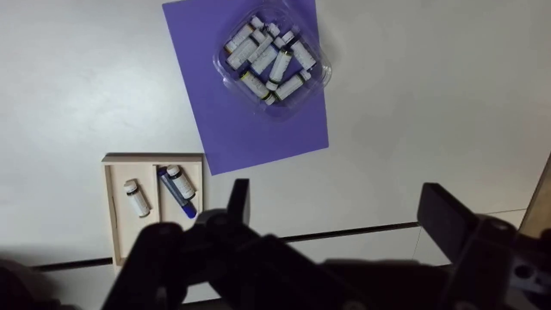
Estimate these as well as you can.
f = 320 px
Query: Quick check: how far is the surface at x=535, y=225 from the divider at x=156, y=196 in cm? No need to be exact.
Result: The distance is about 106 centimetres.
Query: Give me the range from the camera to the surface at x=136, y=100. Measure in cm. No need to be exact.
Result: The depth is 57 centimetres.
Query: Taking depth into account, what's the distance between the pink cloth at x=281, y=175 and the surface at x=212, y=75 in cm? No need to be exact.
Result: This image doesn't seem to have a pink cloth in it.
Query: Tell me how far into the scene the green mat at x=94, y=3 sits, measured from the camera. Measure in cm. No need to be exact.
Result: I'd need a view that shows the green mat, and this one doesn't.
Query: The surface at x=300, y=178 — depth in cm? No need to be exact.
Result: The camera is 71 centimetres from the surface at x=300, y=178.
